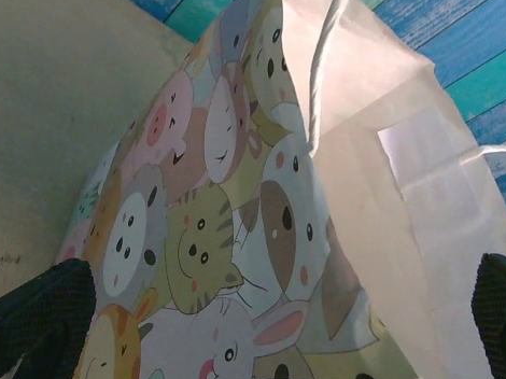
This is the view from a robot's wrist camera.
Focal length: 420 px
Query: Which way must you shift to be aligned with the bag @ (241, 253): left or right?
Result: Left
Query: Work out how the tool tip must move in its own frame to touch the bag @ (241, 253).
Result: Left 1.4 cm, down 2.6 cm, forward 3.6 cm
